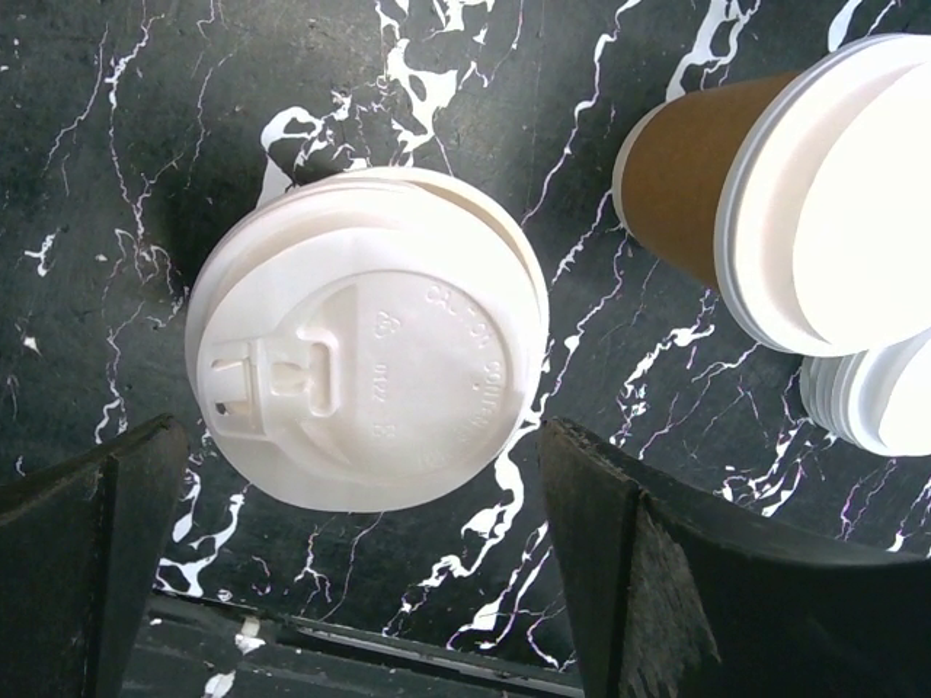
Measured against the claw, the white lid @ (901,231) lies right.
In camera coordinates, the white lid @ (901,231) has a depth of 166 mm.
